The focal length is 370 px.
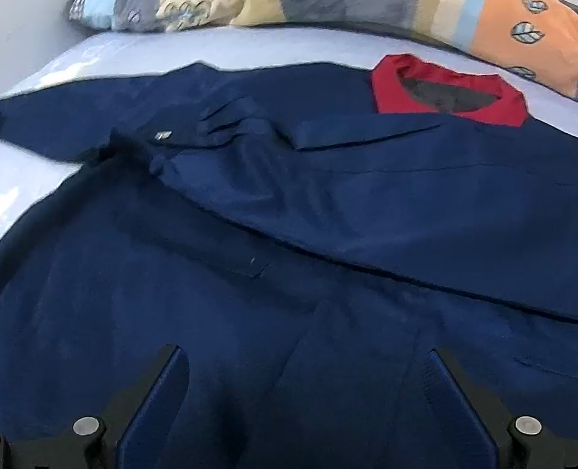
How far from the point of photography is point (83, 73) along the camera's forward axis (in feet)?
1.744

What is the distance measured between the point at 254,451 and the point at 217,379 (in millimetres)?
38

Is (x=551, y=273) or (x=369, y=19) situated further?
(x=369, y=19)

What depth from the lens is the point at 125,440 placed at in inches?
2.55

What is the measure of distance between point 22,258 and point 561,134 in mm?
500

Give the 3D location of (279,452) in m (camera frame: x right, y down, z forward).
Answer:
(-0.004, 0.091, 0.137)

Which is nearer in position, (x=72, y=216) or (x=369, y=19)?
(x=72, y=216)

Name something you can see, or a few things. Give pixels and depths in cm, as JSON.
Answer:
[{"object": "jacket", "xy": [294, 259], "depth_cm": 21.4}]

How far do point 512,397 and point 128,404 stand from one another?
15.9 centimetres

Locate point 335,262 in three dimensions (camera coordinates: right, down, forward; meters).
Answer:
(0.026, 0.016, 0.207)

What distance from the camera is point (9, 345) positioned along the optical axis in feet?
0.571

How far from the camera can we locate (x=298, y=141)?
287mm

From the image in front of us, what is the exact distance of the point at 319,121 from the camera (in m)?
0.302

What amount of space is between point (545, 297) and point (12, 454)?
23.4cm

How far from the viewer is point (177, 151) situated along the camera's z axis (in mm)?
286

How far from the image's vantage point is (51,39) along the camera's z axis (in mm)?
672

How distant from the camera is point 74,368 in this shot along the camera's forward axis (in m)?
0.167

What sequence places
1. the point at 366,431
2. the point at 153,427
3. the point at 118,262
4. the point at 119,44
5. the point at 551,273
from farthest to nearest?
1. the point at 119,44
2. the point at 118,262
3. the point at 551,273
4. the point at 366,431
5. the point at 153,427
